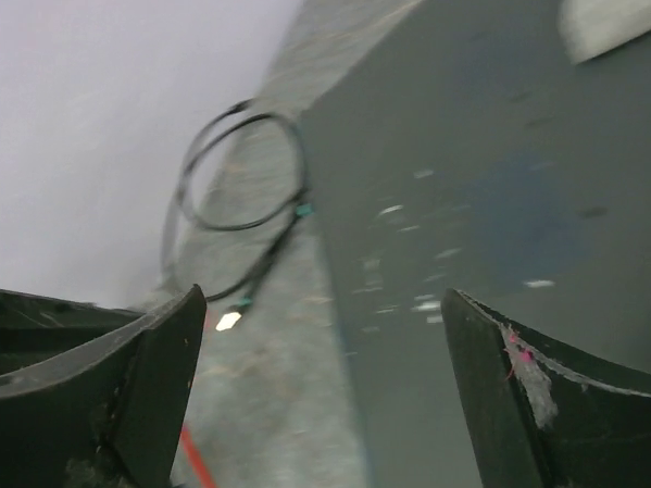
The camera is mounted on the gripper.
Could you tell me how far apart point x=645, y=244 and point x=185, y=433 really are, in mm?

approximately 500 millimetres

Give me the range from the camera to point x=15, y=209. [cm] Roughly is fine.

approximately 59 centimetres

